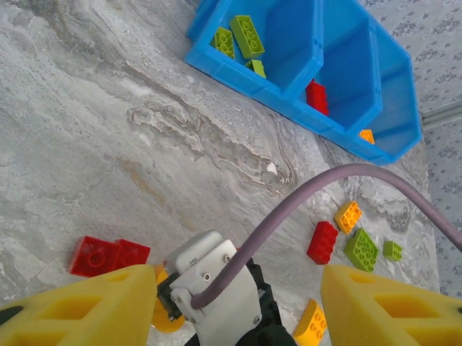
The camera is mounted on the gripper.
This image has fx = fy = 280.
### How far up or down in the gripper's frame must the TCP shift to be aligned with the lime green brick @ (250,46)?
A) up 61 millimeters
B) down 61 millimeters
A) up 61 millimeters

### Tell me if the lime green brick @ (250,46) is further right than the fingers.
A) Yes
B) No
A) Yes

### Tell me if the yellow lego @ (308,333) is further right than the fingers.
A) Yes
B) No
A) Yes

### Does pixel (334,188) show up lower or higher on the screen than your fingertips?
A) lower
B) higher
B) higher

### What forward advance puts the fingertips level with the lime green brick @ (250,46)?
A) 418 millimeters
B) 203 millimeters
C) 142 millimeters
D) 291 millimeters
A) 418 millimeters

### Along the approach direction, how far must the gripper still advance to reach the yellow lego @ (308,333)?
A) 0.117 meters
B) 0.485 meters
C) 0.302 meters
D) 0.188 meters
D) 0.188 meters

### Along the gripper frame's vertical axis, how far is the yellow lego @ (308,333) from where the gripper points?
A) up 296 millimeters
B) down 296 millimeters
B) down 296 millimeters

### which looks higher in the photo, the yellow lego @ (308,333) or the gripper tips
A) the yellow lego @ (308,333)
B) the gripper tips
B) the gripper tips

